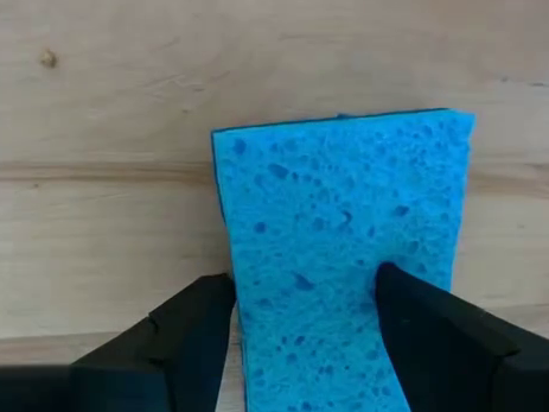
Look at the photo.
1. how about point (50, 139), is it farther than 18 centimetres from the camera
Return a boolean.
False
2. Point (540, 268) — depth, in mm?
115 millimetres or so.
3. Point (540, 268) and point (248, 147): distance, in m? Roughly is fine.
0.09 metres or so.
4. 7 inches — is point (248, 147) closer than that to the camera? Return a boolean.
True
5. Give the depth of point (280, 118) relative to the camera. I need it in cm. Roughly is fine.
The camera is 9 centimetres from point (280, 118).
